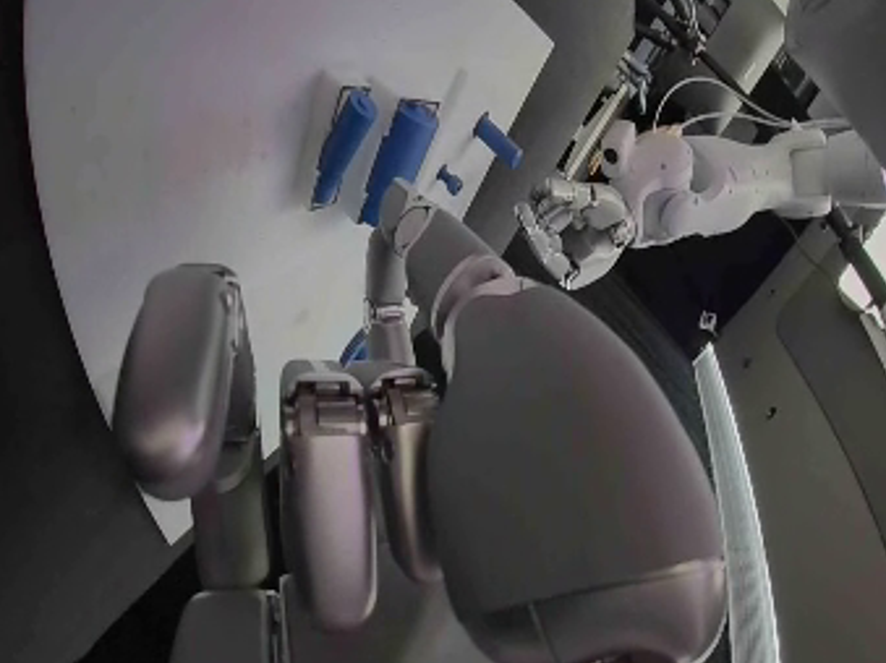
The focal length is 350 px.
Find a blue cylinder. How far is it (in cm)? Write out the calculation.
Position in the image: (356, 116)
Edges: (311, 206), (367, 94)
Size in pixels = sqrt((367 - 311)**2 + (206 - 94)**2) = 125 px
True size ~ 5.2 cm
Depth = focal length * true size / size in pixels = 350 * 5.2 / 125 = 14.6 cm
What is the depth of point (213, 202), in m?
0.119
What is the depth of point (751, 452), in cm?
166.9
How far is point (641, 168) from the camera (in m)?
0.371
